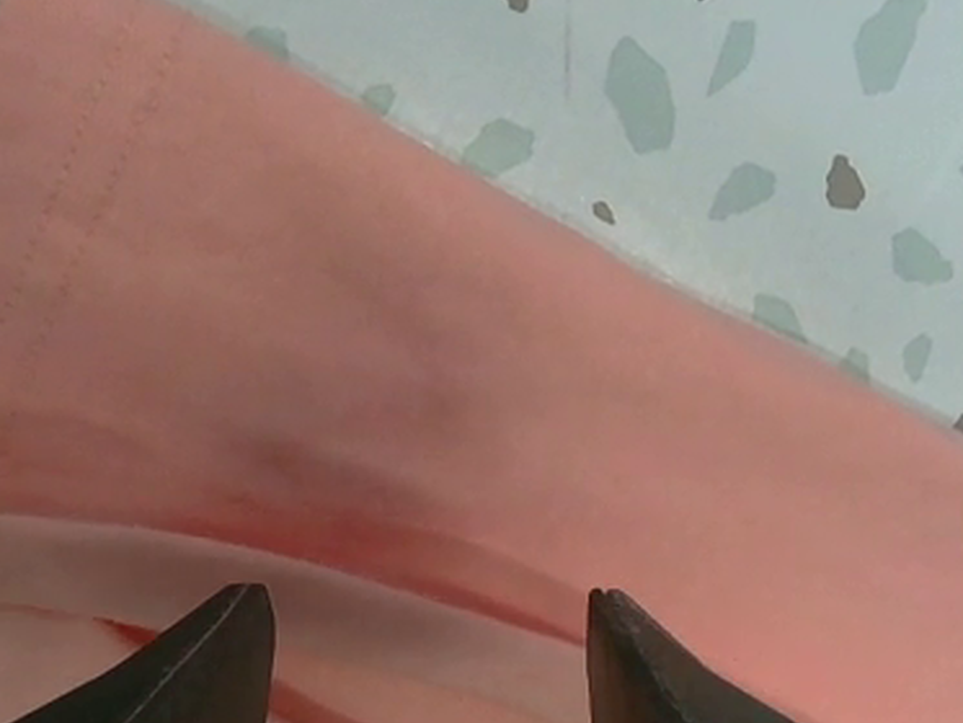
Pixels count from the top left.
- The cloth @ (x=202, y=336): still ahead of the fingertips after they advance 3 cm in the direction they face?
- yes
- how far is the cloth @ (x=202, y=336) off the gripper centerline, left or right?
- left: 3.8 cm
